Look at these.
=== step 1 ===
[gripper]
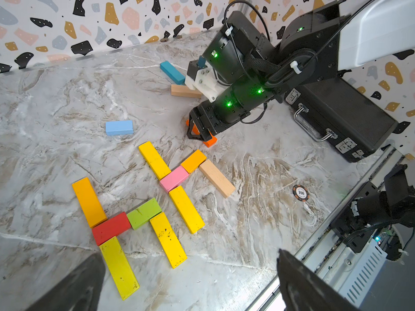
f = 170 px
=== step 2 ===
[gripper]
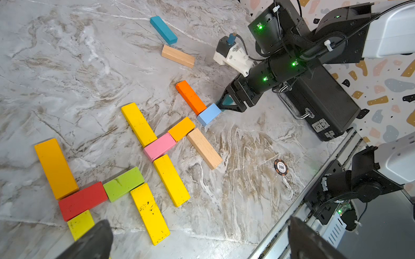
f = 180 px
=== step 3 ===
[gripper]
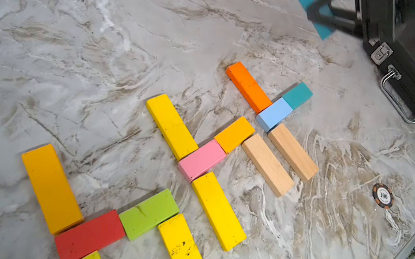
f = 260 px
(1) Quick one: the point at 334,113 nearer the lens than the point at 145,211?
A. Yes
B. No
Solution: B
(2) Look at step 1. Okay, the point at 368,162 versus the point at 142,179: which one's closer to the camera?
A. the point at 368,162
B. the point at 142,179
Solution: B
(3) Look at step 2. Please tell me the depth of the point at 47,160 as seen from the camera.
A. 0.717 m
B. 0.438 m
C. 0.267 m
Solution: C
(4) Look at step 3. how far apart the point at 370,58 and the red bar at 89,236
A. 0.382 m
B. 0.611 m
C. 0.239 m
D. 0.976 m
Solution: B
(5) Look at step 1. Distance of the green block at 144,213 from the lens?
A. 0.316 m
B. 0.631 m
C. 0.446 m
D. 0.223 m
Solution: A
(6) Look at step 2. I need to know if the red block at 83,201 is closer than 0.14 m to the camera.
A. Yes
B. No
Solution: B
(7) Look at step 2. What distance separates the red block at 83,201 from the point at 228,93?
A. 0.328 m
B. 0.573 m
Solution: A
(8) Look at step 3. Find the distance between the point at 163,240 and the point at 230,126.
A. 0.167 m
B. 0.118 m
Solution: A
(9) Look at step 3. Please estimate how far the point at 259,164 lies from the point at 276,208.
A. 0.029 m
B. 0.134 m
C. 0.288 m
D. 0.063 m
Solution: D
